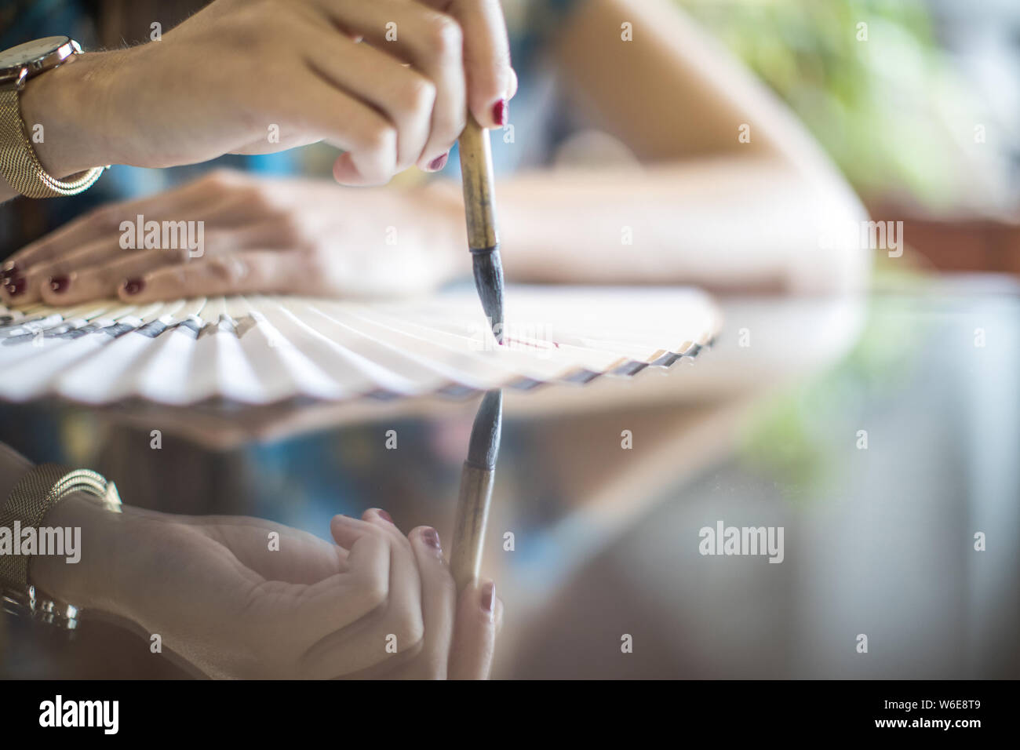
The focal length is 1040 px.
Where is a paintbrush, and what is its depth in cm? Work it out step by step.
Position in the image: (482, 220)
Edges: (469, 114), (498, 341)
Span in pixels = √((498 - 469)² + (341 - 114)²) = 229 px
Physical span ≈ 9.0 cm
Depth = focal length · physical span / span in pixels = 1040 · 9.0 / 229 = 40.9 cm
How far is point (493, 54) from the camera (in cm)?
40.7
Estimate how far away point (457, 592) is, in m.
0.244
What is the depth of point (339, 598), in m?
0.241
